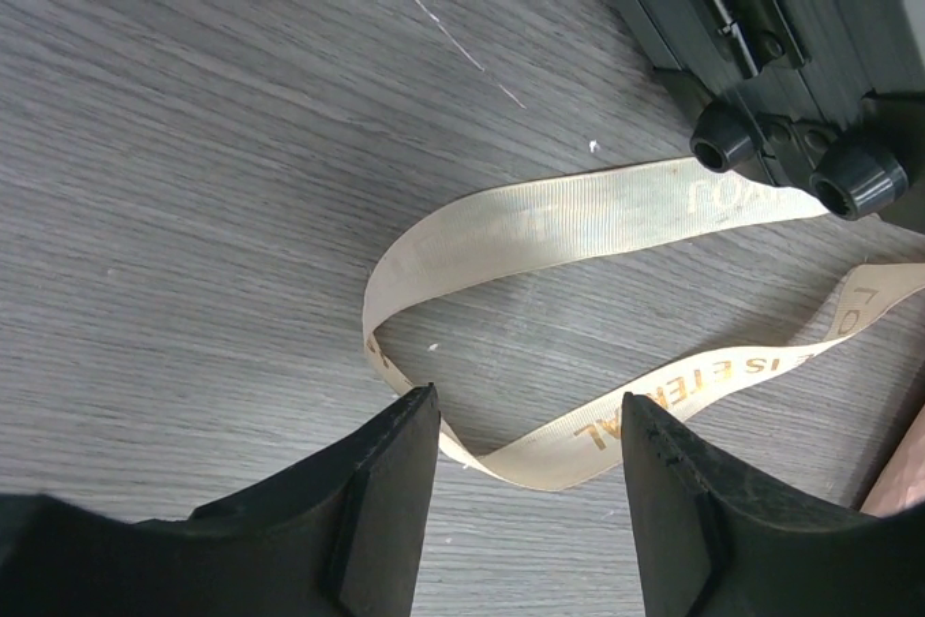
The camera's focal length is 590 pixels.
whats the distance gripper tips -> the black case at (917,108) 0.100 m
